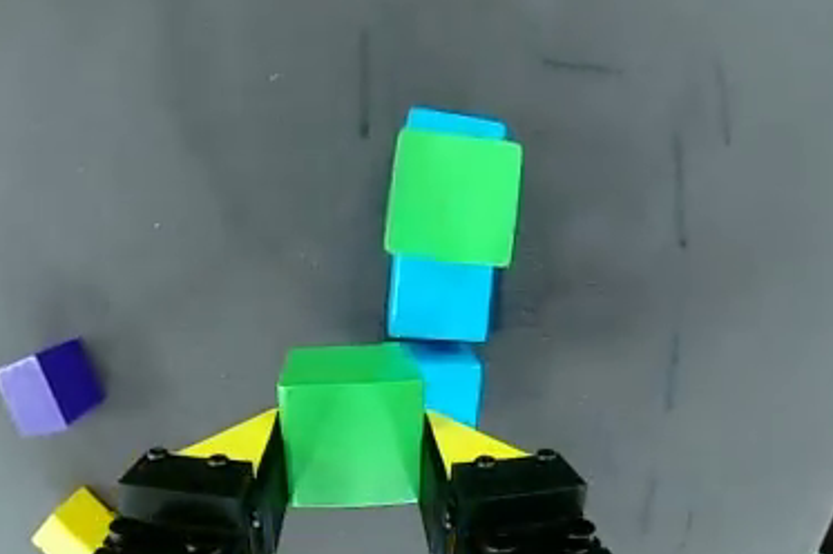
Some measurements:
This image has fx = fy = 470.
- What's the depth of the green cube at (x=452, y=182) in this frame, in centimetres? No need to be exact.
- ~11 centimetres
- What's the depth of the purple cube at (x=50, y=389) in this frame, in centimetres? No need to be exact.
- ~14 centimetres
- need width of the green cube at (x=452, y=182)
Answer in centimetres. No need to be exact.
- ~3 centimetres
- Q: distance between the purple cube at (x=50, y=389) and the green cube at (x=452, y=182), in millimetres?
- ~155 millimetres
